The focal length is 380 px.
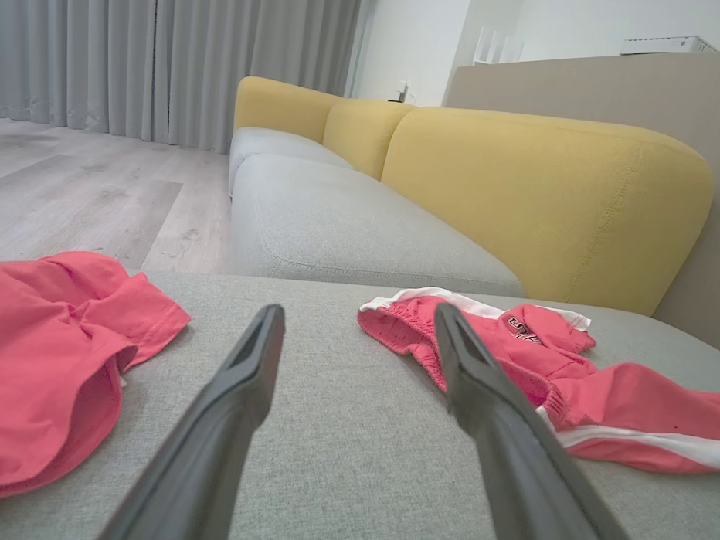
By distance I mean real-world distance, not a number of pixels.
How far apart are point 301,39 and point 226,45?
2.088 feet

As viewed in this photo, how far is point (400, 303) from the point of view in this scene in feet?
1.14

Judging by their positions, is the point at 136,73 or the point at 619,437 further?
the point at 136,73

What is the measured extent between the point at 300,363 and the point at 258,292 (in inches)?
5.11

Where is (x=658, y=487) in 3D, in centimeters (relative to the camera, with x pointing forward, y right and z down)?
(24.5, 20.7, 15.0)

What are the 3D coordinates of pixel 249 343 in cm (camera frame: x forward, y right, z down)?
(8.8, -2.6, 1.7)

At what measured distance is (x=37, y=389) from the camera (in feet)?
0.63

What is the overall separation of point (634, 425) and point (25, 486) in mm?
355

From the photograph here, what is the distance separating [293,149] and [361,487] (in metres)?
1.78

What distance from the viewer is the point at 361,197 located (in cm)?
103.9

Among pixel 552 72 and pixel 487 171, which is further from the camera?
pixel 552 72

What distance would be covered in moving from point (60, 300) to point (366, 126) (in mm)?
1840

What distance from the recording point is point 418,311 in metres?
0.34

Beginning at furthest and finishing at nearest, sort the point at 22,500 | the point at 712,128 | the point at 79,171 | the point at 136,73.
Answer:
1. the point at 136,73
2. the point at 79,171
3. the point at 712,128
4. the point at 22,500

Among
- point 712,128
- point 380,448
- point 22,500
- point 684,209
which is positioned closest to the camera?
point 22,500

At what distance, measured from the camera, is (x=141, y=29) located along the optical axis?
294.5 cm

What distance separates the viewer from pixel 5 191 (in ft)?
4.91

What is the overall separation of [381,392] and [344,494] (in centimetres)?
8.6

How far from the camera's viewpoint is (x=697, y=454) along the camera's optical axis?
25.5 cm

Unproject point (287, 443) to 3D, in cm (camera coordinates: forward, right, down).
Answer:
(21.6, -4.2, 10.2)

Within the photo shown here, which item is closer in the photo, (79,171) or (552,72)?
(552,72)

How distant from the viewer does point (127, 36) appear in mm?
2936

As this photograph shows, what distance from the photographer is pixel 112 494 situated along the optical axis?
0.17 meters
